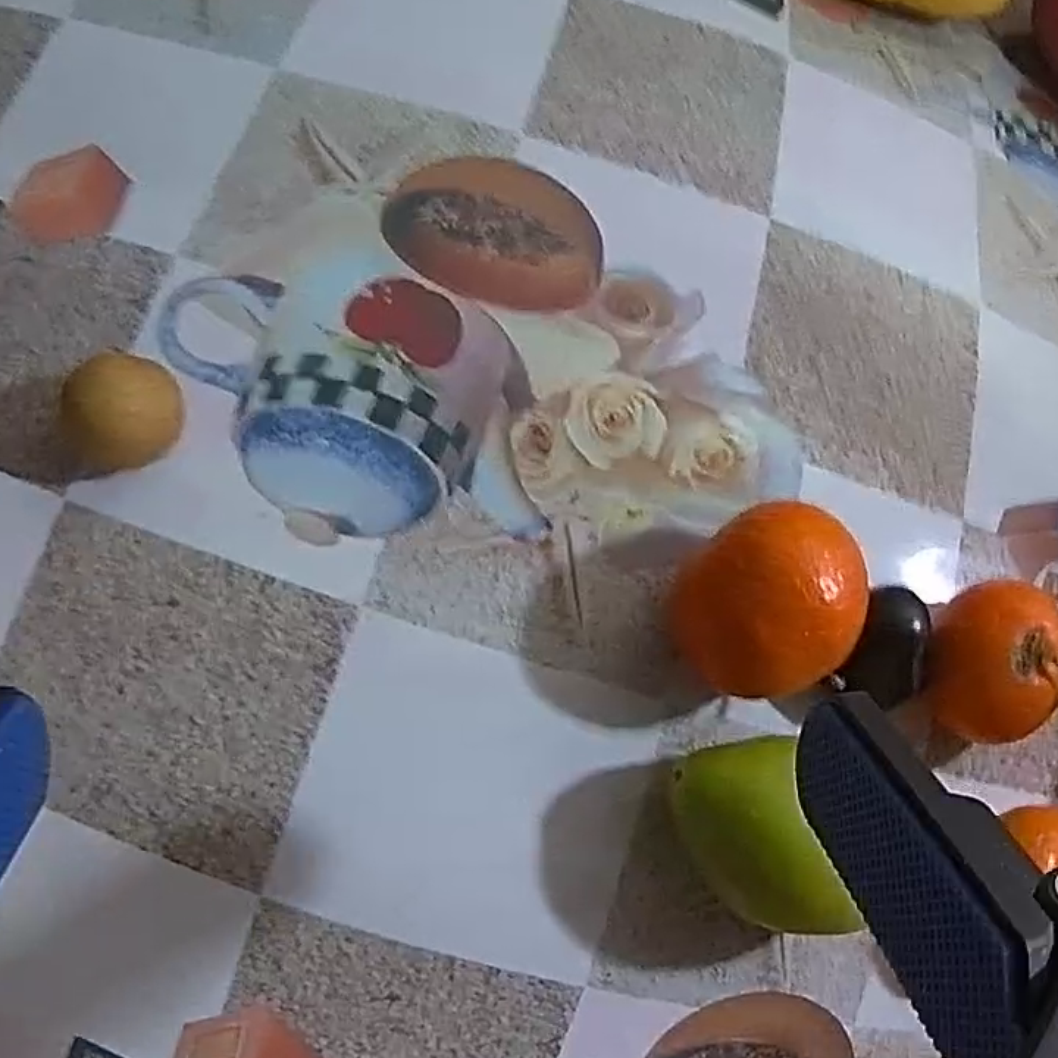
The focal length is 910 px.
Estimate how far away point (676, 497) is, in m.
0.194
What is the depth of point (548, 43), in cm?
23.5
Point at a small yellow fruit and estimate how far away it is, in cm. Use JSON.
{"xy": [118, 404], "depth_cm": 16.9}
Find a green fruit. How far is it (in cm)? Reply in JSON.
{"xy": [738, 816], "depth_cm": 14.4}
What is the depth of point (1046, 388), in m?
0.210
